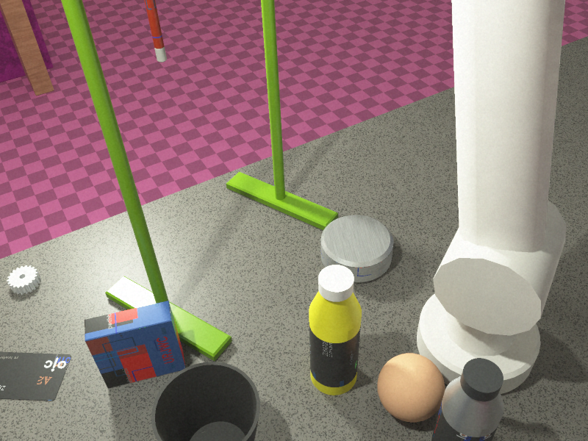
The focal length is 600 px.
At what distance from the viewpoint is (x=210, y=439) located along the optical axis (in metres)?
0.558

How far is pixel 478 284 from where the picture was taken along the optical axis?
19.49 inches

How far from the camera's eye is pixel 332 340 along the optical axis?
525 millimetres

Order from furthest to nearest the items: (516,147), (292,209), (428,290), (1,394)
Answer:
(292,209) → (428,290) → (1,394) → (516,147)

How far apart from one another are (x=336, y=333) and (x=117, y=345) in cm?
20.9

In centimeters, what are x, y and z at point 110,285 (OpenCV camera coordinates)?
(-21.6, 7.7, 70.2)

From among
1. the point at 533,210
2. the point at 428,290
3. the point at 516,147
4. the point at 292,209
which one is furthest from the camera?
the point at 292,209

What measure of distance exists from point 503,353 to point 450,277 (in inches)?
5.10

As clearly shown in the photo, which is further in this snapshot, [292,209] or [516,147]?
[292,209]

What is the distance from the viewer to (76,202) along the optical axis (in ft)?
5.839

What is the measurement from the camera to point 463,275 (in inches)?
19.54

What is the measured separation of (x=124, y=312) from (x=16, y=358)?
0.161 metres

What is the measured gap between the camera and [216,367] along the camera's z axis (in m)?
0.528

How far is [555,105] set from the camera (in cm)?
41.3

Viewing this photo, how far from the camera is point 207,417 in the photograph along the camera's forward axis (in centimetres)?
56.4

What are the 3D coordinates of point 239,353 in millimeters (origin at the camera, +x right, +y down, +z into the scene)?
(-58, 140, 629)

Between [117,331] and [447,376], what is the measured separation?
1.049ft

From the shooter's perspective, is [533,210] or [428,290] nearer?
[533,210]

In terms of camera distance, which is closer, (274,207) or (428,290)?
(428,290)

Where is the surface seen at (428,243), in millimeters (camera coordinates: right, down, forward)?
(166, 29, 734)

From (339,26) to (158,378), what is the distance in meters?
2.191

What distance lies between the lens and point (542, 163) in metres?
0.434

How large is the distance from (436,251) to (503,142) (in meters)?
0.323
